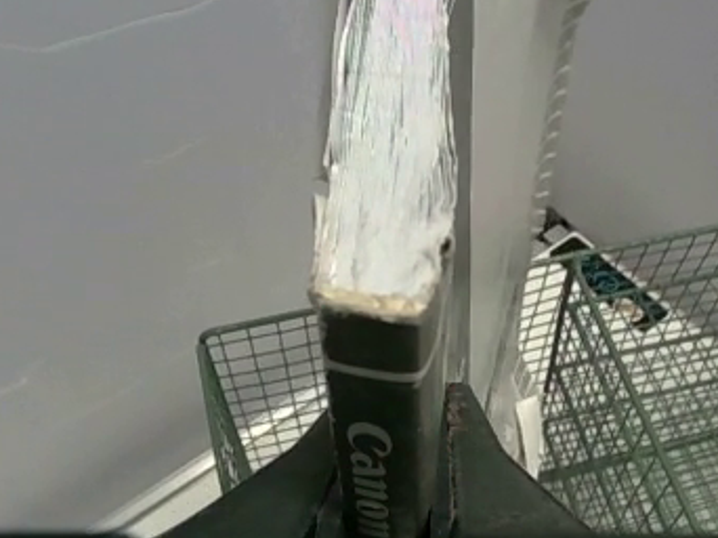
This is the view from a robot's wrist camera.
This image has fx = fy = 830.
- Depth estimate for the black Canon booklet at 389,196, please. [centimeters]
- I'd say 7.9 centimeters.
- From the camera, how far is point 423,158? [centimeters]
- Close to 8.2 centimeters.
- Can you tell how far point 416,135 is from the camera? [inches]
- Approximately 3.3 inches.
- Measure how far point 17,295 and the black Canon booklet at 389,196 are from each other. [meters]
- About 0.425 meters.
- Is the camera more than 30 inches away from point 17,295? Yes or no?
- No.
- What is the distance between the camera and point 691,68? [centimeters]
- Around 53.4 centimeters.
